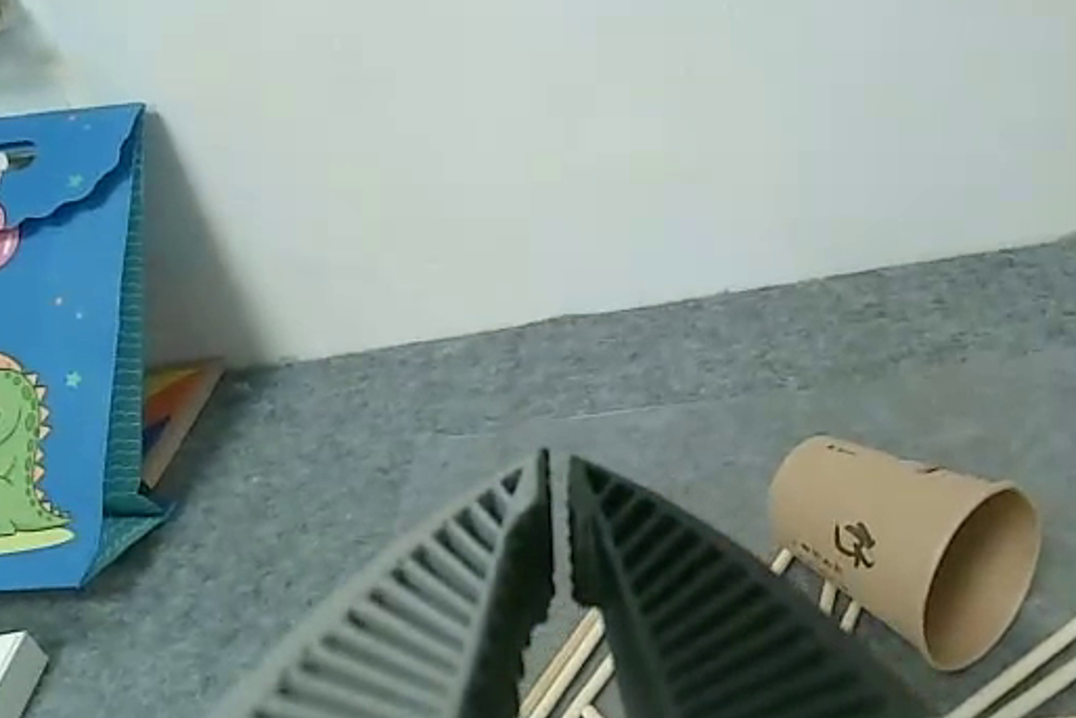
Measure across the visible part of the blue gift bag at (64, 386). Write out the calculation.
True size ~ 25.7 cm
Opposite edges: (64, 111), (64, 585)
Size in the image = 585 - 111 = 474 px
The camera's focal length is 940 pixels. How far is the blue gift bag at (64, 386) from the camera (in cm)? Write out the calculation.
Depth = focal length * true size / size in the image = 940 * 25.7 / 474 = 51.0 cm
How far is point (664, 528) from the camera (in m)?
0.114
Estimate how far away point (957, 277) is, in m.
0.563
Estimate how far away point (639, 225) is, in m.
0.574
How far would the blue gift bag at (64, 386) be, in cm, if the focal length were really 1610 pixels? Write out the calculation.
Depth = focal length * true size / size in the image = 1610 * 25.7 / 474 = 87.3 cm
